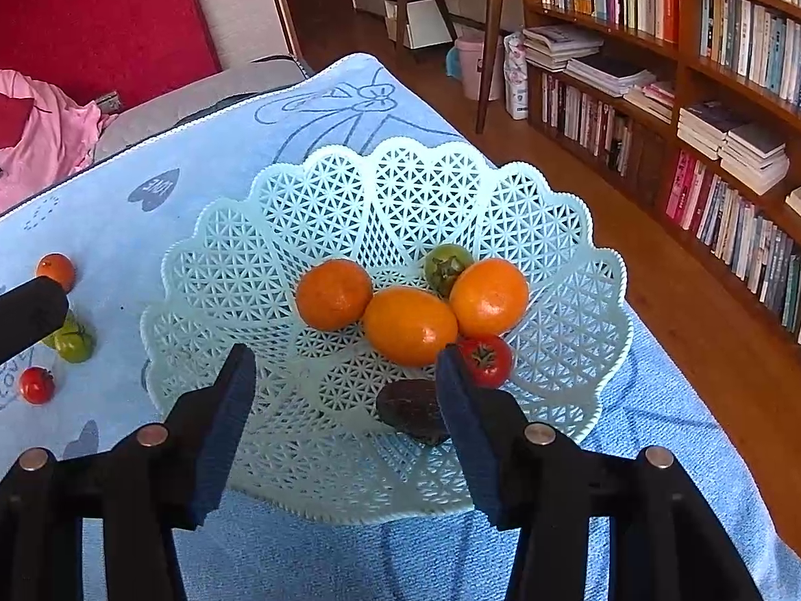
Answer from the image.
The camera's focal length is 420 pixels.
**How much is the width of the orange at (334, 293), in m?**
around 0.039 m

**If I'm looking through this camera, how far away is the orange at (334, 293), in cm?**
around 19.9 cm

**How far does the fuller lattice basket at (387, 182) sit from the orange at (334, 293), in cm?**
around 9.6 cm

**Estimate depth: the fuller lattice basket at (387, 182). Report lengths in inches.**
around 10.4 in

